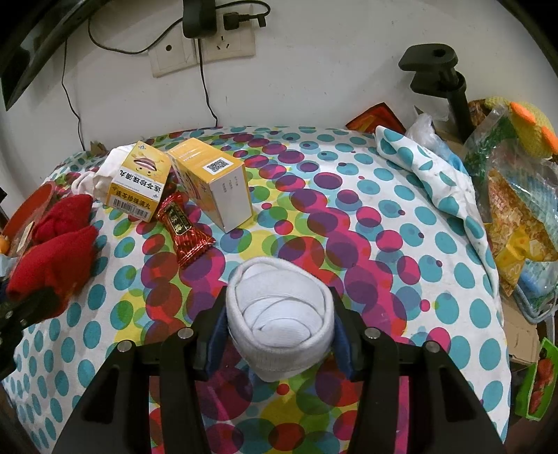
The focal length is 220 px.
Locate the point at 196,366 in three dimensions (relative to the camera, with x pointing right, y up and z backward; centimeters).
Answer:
(-3.0, -4.5, -6.3)

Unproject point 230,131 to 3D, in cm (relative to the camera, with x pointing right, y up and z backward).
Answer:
(-6.9, 15.2, -26.5)

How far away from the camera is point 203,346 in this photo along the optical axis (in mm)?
71

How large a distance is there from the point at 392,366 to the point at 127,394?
0.090m

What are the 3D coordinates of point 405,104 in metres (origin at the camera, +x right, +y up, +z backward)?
(0.159, 0.173, -0.197)

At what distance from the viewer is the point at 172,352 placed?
0.065 meters

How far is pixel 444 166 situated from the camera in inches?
6.20

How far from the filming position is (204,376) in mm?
63

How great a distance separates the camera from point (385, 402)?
0.045 m

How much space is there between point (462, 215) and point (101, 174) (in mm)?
329

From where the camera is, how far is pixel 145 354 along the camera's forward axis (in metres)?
0.064

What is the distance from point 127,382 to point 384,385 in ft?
0.278

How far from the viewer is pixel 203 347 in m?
0.070

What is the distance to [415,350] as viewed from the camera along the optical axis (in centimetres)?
6.8

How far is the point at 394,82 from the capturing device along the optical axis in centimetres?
17.7
